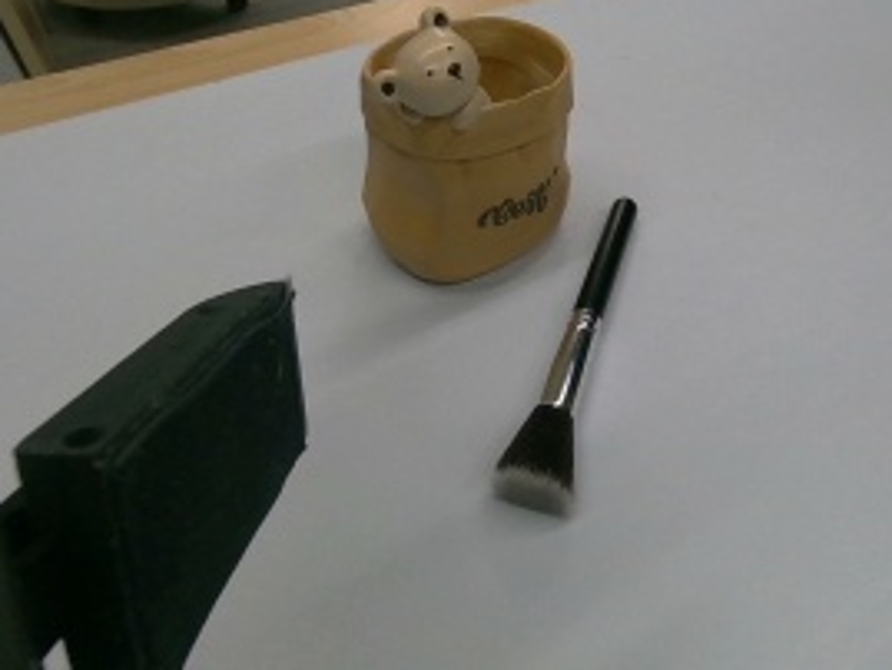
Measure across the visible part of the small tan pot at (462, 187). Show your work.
True size ≈ 7.3 cm
Edge pixels: (369, 149), (565, 149)
Size in pixels = 565 − 369 = 196 px
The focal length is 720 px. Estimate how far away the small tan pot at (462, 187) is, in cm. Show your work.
Distance from the camera = focal length × true size ÷ size in pixels = 720 × 7.3 ÷ 196 = 26.8 cm
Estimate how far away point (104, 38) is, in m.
1.678
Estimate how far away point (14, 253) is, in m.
0.295
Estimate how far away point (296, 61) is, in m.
0.414
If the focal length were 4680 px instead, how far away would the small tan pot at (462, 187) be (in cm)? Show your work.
Distance from the camera = focal length × true size ÷ size in pixels = 4680 × 7.3 ÷ 196 = 174.3 cm
